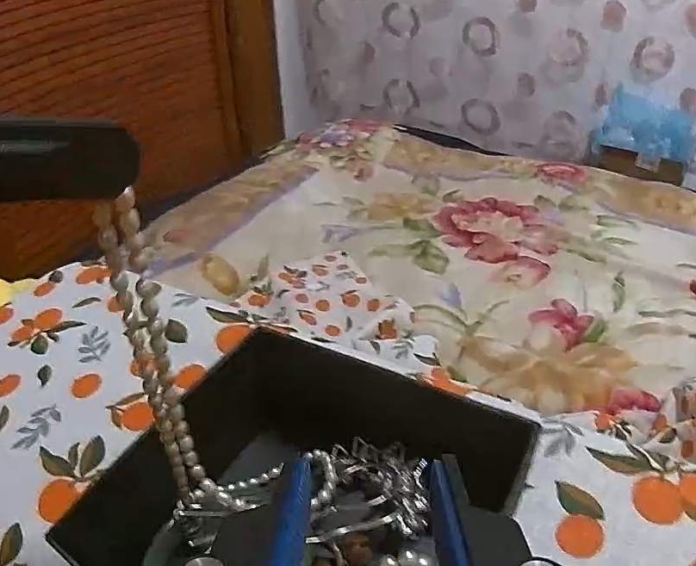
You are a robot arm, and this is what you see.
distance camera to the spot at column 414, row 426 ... 0.203 m
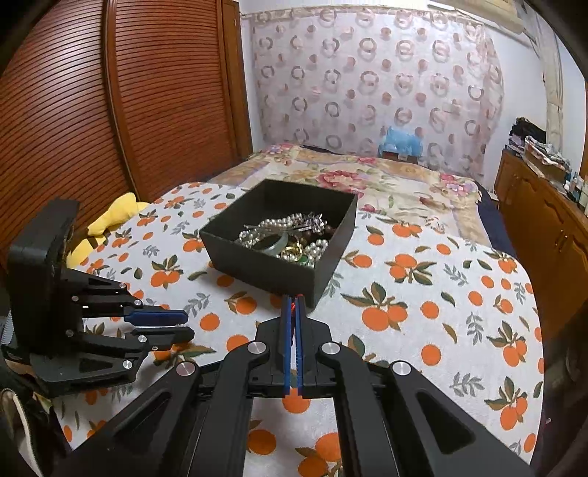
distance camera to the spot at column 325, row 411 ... 0.134 m
